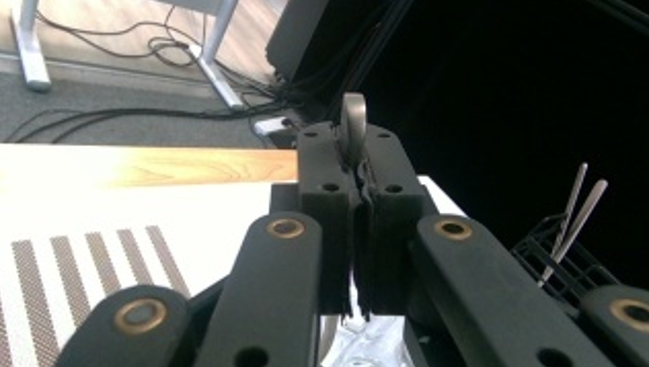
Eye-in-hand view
camera-to-point <403, 179> distance: 9.1 cm
point <395, 236> depth estimate: 8.7 cm
point <502, 19> depth value: 139.8 cm
farther item, point <411, 195> vs point <157, 83>: Point <157, 83>
point <138, 230> camera depth: 34.4 cm
lens-to-point <77, 308> distance: 27.5 cm
point <403, 179> to point <157, 83> dist: 190.1 cm
